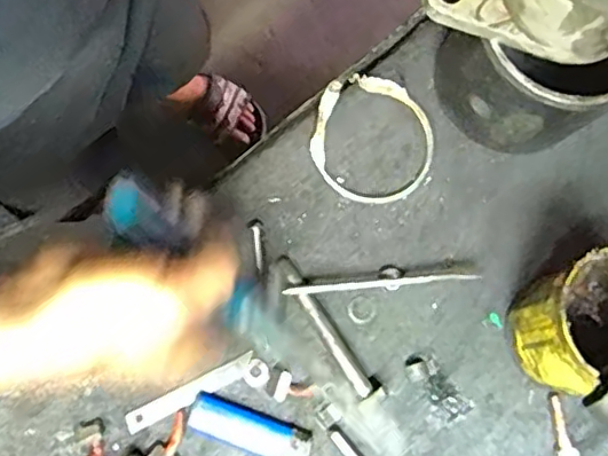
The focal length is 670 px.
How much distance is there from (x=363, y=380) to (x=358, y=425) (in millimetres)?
27

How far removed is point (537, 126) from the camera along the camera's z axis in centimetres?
41.1

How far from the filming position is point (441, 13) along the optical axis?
1.196ft

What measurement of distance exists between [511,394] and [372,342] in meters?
0.09

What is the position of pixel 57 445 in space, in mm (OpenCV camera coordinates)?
(-162, 139, 449)

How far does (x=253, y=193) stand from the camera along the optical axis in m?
0.47

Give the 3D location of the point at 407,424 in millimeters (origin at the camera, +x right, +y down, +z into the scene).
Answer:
(65, 123, 449)

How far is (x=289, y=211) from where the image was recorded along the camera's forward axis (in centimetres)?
47.1

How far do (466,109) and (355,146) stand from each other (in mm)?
81

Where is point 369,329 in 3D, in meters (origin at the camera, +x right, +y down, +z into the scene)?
(0.043, 0.066, 0.462)

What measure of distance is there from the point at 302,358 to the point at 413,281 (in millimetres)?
90

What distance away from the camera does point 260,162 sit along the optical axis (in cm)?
47.5

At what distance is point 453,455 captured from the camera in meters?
0.45

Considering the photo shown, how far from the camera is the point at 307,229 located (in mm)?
472

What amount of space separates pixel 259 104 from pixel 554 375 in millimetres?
915

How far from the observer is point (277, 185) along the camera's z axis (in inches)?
18.58

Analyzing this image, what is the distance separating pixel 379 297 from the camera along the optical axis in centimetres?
46.9
